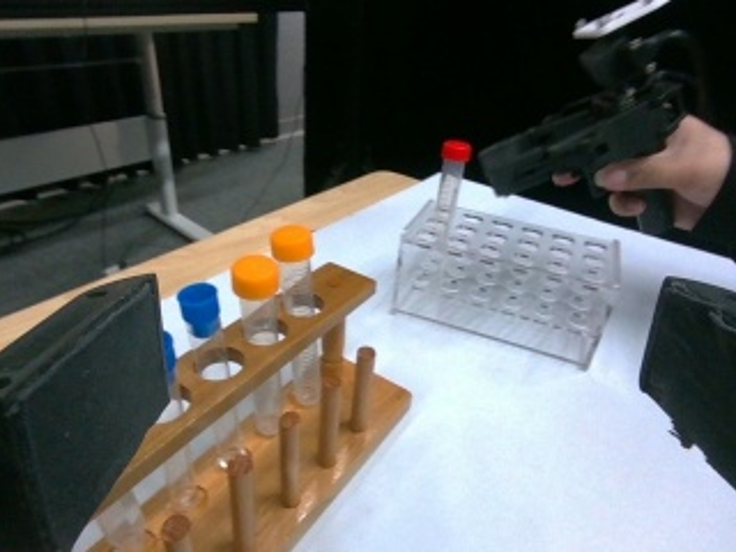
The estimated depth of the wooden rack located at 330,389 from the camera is 9.2 inches.
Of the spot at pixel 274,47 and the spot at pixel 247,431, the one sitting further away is the spot at pixel 274,47.
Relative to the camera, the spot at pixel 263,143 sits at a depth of 106.9 inches.
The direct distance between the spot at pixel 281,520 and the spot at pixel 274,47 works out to 102.8 inches.
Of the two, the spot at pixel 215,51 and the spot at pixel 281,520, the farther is the spot at pixel 215,51.
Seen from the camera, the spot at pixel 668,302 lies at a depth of 3.2 inches.
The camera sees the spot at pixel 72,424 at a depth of 2.4 inches.
